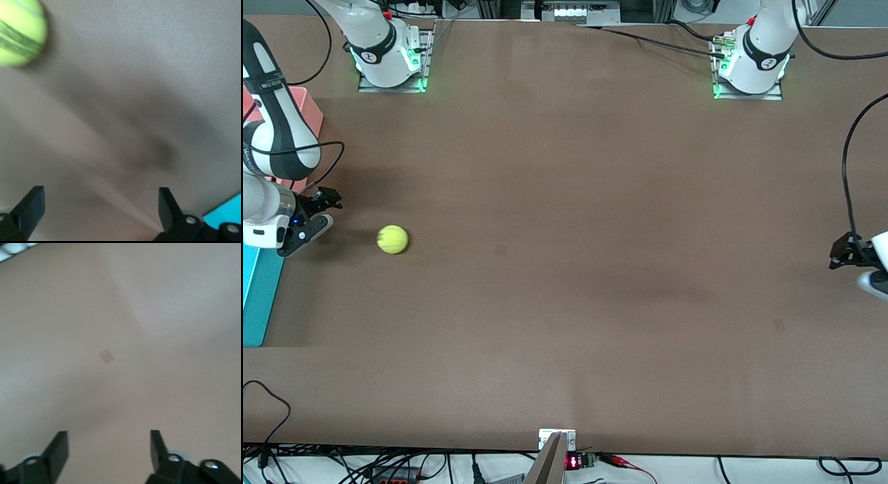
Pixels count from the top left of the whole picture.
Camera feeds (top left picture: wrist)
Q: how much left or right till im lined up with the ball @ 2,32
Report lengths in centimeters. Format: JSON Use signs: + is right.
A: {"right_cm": -8.0}
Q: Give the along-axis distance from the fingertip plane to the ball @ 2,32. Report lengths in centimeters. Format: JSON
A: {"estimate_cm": 0.5}
